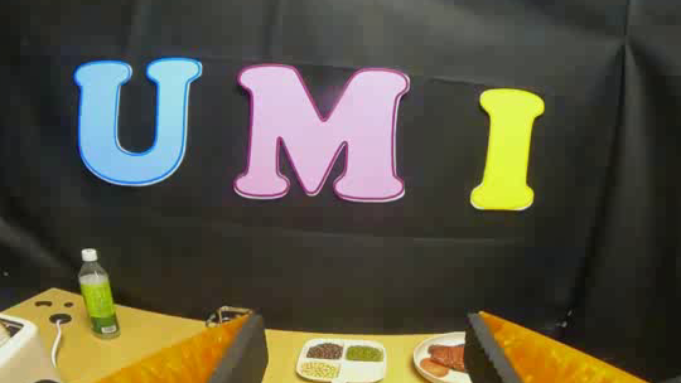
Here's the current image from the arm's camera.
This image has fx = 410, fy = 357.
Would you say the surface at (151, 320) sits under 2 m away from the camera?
Yep.
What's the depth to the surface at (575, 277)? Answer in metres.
0.925 m.
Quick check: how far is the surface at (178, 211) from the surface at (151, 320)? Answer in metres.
0.300 m.
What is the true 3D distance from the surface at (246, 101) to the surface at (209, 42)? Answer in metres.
0.179 m.
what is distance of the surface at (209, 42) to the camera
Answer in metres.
0.822 m.
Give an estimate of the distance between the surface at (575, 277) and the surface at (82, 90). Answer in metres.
1.338 m.
